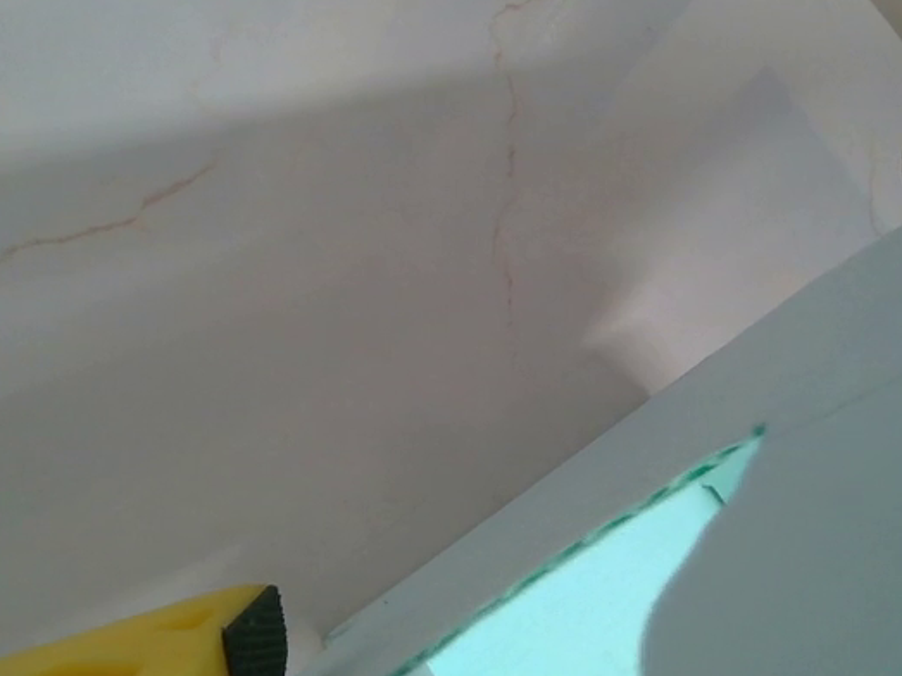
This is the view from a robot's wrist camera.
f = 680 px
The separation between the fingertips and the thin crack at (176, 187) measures 17 centimetres.
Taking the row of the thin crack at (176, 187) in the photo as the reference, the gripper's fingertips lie below it.
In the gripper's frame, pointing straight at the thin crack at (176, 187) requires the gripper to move up.
